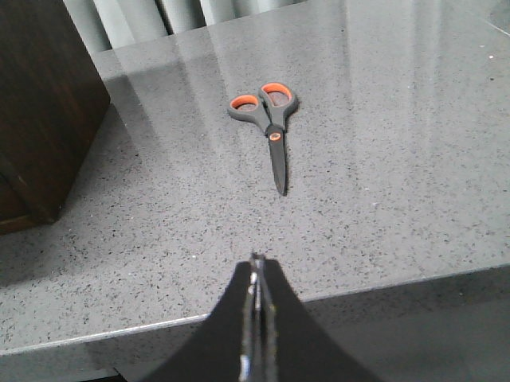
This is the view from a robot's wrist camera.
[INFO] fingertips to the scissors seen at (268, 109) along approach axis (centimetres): 33.5
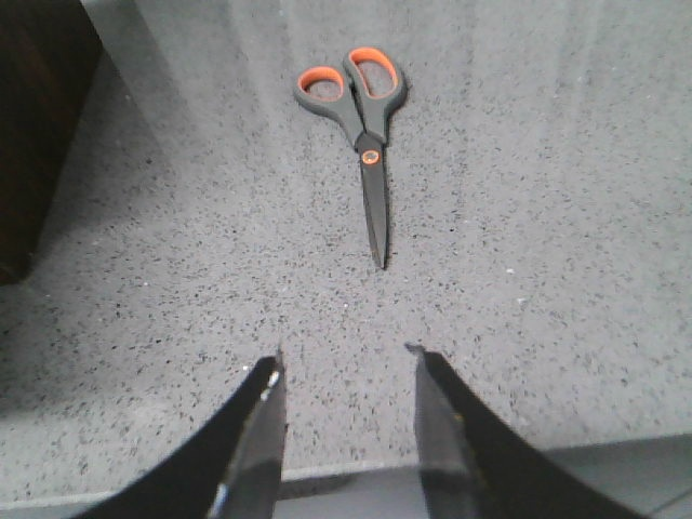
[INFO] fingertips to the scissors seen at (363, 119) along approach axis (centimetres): 26.7
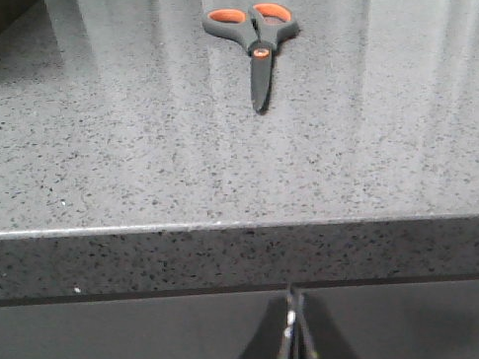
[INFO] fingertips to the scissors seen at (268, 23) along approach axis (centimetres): 34.8
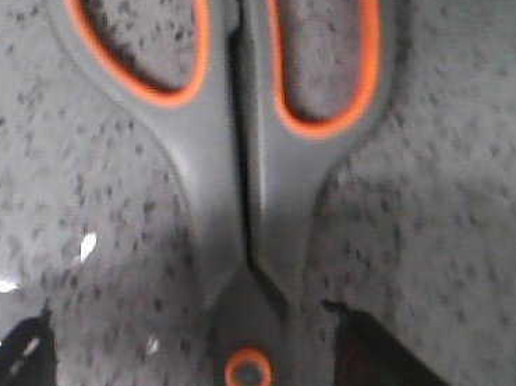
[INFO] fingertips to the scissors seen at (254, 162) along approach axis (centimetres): 5.0
